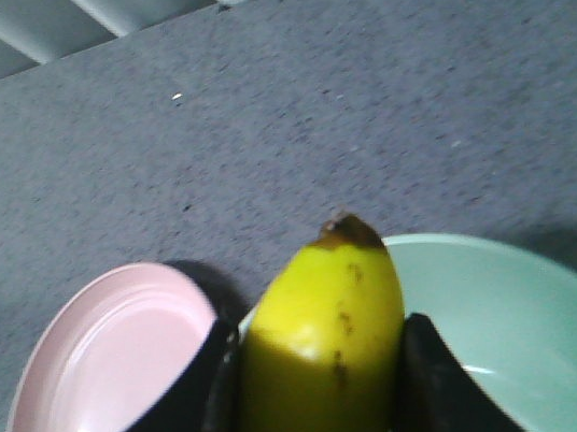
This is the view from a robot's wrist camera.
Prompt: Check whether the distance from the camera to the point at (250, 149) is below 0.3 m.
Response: No

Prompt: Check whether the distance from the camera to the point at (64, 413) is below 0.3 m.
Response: No

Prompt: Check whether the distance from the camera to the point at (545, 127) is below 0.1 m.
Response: No

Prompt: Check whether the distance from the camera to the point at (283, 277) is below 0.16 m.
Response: Yes

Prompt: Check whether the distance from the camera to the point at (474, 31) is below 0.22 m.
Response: No

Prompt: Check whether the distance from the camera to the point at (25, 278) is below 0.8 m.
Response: Yes

